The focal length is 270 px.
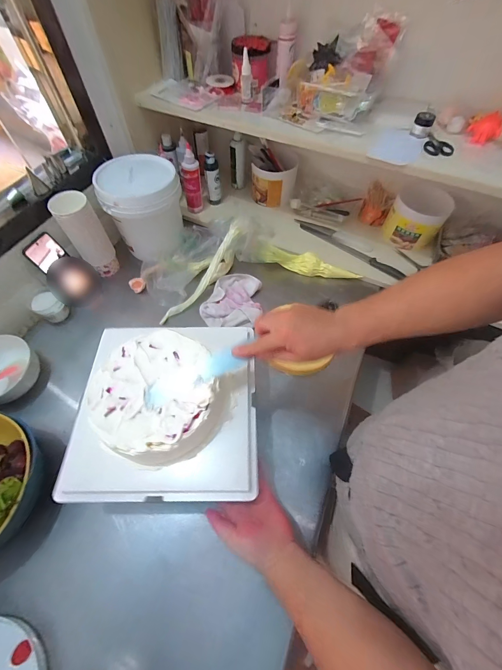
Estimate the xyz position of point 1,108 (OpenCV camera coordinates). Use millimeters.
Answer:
(-786, -706, 862)

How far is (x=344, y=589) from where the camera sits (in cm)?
31.5

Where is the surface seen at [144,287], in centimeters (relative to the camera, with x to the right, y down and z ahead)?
(-29.0, -12.6, 73.7)

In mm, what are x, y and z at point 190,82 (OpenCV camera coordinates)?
(-164, -668, 742)

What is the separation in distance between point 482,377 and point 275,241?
0.692 m

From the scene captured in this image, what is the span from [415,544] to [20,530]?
621 millimetres

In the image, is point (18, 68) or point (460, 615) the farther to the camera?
point (18, 68)

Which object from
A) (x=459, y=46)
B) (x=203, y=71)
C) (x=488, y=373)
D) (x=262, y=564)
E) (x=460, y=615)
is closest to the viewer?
(x=460, y=615)

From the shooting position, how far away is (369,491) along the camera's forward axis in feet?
0.884

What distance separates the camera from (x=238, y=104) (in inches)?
27.29

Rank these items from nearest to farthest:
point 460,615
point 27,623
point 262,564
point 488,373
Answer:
point 460,615 → point 488,373 → point 262,564 → point 27,623

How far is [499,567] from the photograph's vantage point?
156 mm

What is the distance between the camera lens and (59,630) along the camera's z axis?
39.7cm

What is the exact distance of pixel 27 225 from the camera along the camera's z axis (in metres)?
0.583

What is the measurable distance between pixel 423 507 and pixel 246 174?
3.302 feet

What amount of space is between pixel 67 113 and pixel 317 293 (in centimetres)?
75.7

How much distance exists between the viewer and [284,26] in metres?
0.648

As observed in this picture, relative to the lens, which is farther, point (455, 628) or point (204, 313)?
point (204, 313)

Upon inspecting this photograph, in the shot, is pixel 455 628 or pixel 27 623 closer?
pixel 455 628

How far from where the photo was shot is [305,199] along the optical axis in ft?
3.027

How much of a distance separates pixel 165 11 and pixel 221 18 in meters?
0.136

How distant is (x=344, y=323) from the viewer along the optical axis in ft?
1.172

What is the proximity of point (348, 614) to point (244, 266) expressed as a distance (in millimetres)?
715
